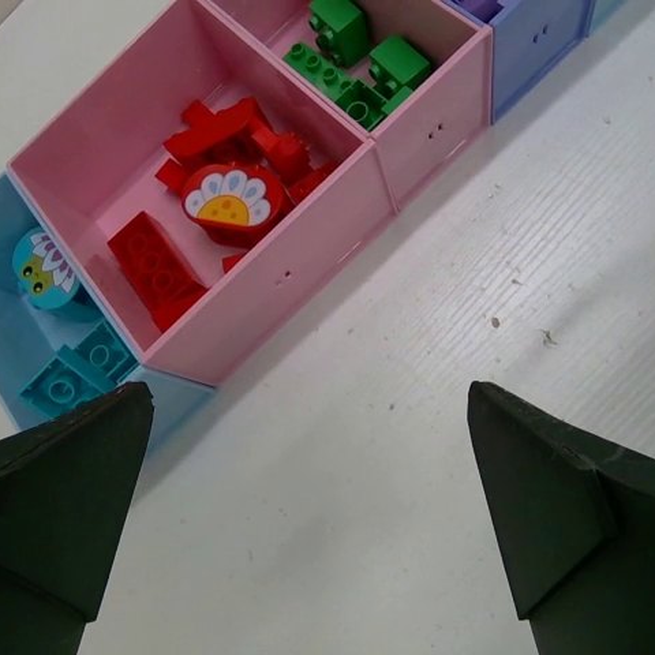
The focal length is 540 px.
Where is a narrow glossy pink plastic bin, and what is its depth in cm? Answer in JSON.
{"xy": [86, 171], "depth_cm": 34.0}
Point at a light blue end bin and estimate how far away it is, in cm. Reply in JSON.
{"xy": [17, 340], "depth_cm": 32.0}
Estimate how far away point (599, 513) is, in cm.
7.8
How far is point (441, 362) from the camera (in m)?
0.28
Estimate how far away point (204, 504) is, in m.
0.30
